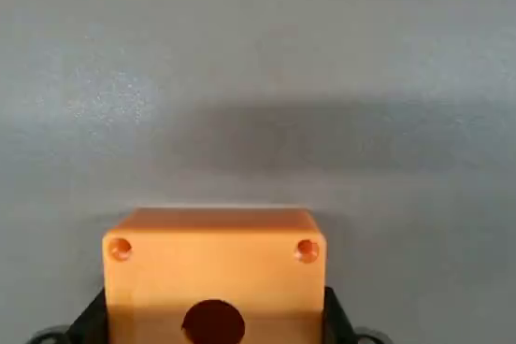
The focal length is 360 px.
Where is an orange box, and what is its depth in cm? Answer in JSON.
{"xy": [214, 290], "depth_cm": 12.2}
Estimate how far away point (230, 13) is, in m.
0.14
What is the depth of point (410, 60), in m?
0.14
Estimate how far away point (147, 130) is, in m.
0.15
